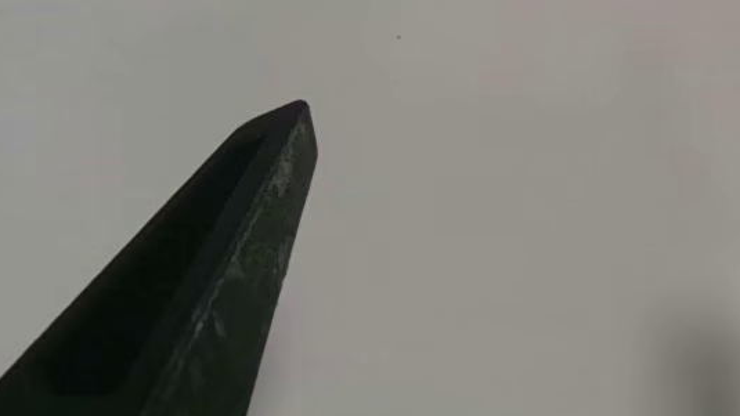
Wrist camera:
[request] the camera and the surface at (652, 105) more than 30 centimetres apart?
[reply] Nope.
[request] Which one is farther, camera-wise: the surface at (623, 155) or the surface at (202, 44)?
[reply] The surface at (202, 44).
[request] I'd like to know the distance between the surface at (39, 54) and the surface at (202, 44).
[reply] 6.4 centimetres.
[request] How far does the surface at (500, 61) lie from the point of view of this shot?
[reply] 27.0 centimetres.
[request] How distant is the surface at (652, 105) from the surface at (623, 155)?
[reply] 2.0 centimetres.
